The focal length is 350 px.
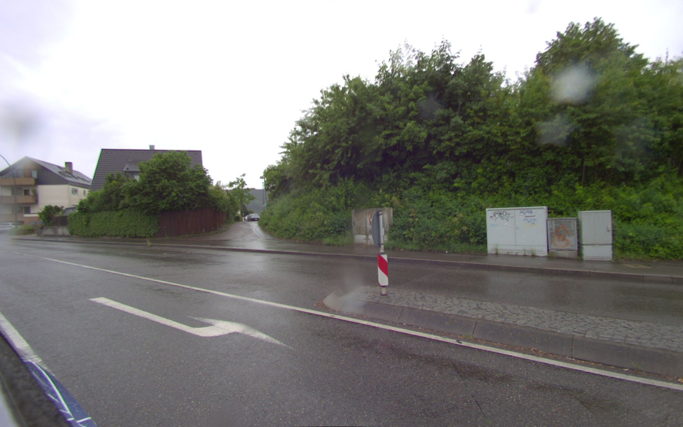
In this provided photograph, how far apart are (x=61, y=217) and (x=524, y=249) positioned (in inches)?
1488

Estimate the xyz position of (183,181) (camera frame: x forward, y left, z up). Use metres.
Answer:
(24.34, 10.48, 2.03)

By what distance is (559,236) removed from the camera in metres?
11.0

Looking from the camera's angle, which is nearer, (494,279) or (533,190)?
(494,279)

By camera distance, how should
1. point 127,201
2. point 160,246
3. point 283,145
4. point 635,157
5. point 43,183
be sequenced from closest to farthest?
point 635,157
point 160,246
point 127,201
point 283,145
point 43,183

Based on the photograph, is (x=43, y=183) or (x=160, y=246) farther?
(x=43, y=183)

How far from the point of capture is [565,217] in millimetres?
12106

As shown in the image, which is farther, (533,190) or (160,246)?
(160,246)

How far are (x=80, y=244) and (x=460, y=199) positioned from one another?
23.6 m

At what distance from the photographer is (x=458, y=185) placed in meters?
15.1

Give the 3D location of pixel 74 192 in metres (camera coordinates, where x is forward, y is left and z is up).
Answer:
(58.76, 43.39, 3.18)

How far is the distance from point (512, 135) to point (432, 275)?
624 centimetres

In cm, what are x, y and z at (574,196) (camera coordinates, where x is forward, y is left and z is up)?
(1345, -903, 57)

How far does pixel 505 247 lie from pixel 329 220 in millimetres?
7647

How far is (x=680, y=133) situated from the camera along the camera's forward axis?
515 inches

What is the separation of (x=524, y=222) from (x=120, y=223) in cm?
2415

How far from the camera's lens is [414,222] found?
1429 centimetres

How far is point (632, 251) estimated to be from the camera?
421 inches

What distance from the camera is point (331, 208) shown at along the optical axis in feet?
59.9

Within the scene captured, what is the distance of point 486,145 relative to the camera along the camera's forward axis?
1491cm

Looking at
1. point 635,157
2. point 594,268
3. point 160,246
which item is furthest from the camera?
point 160,246

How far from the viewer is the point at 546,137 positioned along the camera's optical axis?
13888 millimetres

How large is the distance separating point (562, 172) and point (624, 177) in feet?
8.45
